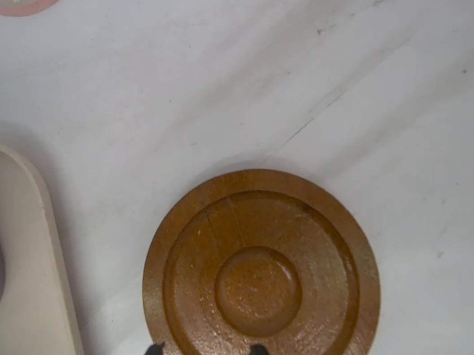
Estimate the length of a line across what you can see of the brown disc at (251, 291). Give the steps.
True span ≈ 11.0 cm
Endpoints: (143, 303), (378, 279)
Span in the image = √((378 − 143)² + (303 − 279)²) = 236 px
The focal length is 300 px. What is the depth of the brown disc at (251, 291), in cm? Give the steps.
Distance = focal length × true span / span in the image = 300 × 11.0 / 236 = 14.0 cm
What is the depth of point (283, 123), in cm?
14.5
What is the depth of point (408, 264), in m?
0.143
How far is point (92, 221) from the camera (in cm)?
15.7
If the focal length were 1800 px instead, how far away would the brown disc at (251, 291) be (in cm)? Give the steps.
Distance = focal length × true span / span in the image = 1800 × 11.0 / 236 = 83.9 cm
